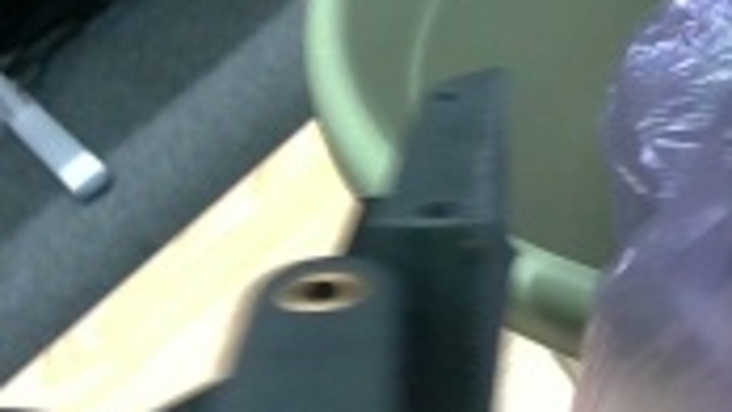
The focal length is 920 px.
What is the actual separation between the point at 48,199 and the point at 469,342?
175.6 centimetres

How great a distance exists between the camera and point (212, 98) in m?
1.77

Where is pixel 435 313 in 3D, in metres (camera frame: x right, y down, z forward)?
(0.007, 0.010, 0.085)

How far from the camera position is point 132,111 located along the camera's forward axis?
184.4cm

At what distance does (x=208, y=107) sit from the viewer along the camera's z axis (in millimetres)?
1760

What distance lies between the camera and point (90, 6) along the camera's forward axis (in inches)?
84.91

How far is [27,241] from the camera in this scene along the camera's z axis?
1692 millimetres

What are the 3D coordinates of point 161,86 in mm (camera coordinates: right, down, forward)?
(-380, -235, 1867)

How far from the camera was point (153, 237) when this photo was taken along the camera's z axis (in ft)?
5.15

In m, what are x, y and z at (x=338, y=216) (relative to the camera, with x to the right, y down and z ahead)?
(-0.010, 0.004, 0.437)

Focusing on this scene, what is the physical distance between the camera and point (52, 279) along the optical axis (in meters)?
1.60

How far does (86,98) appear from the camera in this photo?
194.2cm

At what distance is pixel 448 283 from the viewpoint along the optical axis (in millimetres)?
86
